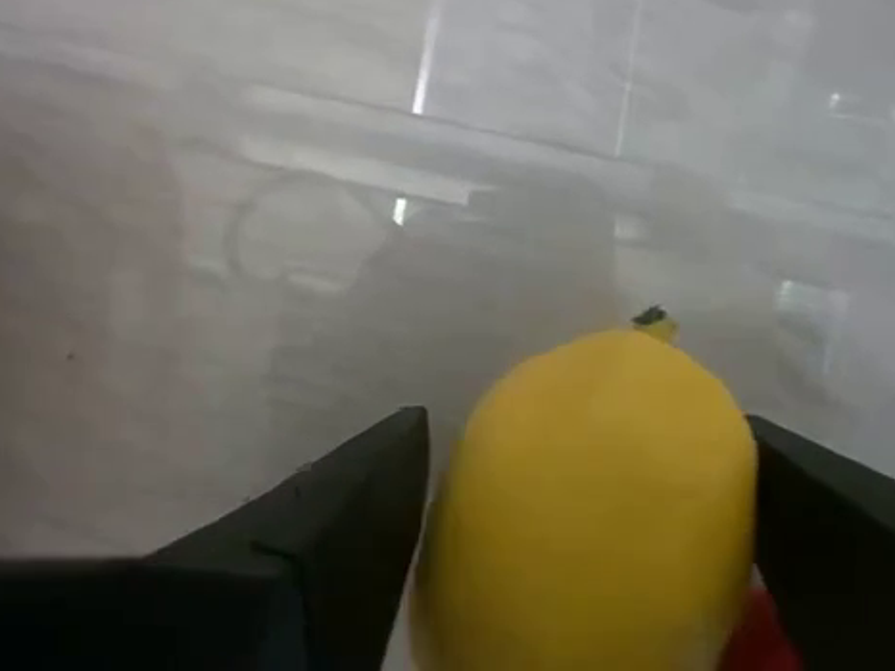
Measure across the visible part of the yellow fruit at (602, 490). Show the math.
Physical size ≈ 4.6 cm
Edge pixels: (438, 490), (755, 490)
Apparent size = 755 - 438 = 317 px
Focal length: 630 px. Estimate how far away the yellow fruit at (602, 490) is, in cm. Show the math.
Distance from the camera = focal length * physical size / apparent size = 630 * 4.6 / 317 = 9.1 cm
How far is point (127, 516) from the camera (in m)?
0.13
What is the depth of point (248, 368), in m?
0.12
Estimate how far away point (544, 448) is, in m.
0.09
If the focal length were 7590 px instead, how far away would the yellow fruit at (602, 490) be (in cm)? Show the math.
Distance from the camera = focal length * physical size / apparent size = 7590 * 4.6 / 317 = 110.1 cm
